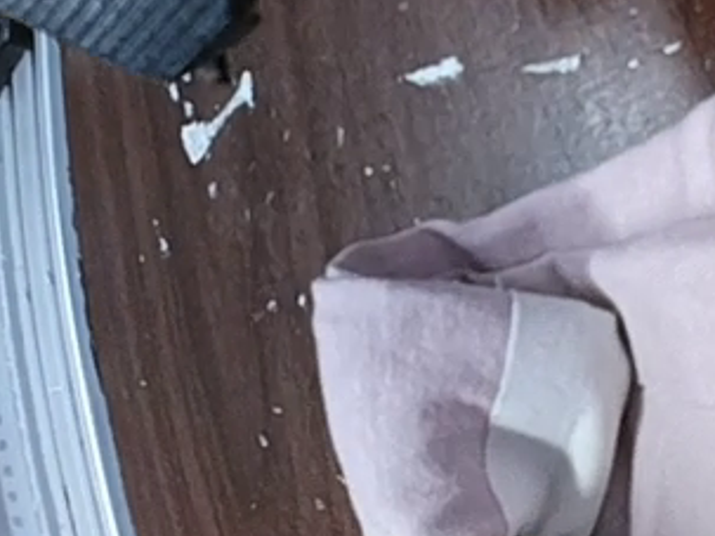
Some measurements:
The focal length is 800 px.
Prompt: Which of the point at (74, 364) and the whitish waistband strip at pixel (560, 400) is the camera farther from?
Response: The point at (74, 364)

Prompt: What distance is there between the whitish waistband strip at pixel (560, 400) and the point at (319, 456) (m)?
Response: 0.073m

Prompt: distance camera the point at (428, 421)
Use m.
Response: 0.093m

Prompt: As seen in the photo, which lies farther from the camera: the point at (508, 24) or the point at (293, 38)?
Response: The point at (293, 38)

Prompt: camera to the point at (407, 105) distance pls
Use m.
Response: 0.127m

